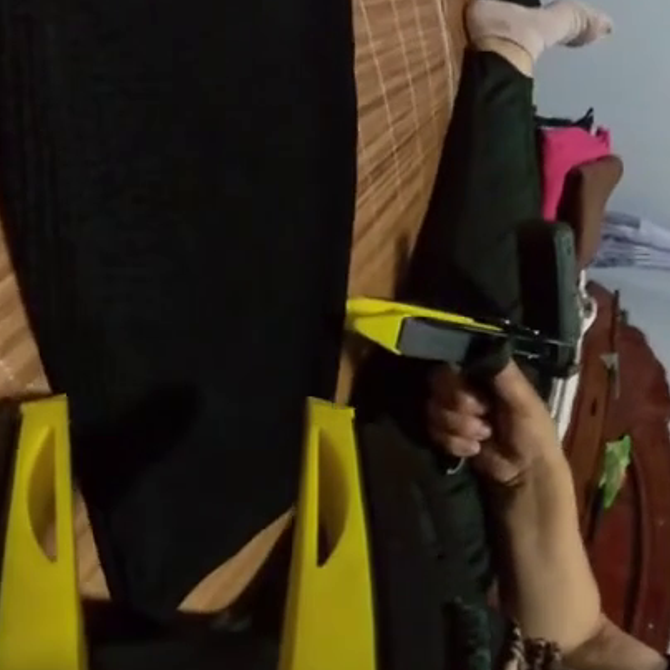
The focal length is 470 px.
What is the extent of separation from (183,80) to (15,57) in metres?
0.09

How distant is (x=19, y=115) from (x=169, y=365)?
0.14 meters

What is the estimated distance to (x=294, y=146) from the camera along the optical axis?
0.29m

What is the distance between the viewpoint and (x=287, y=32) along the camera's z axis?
263mm

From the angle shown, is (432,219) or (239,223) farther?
(432,219)

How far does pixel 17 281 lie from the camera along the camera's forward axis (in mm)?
160

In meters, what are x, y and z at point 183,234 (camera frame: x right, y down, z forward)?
(-0.073, -0.052, 0.224)

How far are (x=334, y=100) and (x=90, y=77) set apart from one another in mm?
194

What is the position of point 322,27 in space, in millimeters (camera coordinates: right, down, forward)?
(6, -209, 293)

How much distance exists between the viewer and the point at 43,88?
0.14 m

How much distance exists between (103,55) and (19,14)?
0.135 feet

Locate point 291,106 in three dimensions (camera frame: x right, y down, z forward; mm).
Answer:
(-19, -141, 278)

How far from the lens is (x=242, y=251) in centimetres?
26.5

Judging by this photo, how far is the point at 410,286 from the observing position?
573 millimetres

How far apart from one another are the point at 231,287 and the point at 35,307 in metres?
0.12

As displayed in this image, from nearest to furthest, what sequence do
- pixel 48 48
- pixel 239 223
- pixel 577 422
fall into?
1. pixel 48 48
2. pixel 239 223
3. pixel 577 422

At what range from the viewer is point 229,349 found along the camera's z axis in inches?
10.66

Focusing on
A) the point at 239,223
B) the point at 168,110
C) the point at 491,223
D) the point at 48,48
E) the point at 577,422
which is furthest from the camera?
the point at 577,422

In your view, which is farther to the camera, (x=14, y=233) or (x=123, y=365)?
(x=123, y=365)

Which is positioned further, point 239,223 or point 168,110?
point 239,223

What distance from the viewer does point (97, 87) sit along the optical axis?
0.541 ft

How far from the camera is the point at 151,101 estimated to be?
191 millimetres

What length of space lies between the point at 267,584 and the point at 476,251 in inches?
17.66
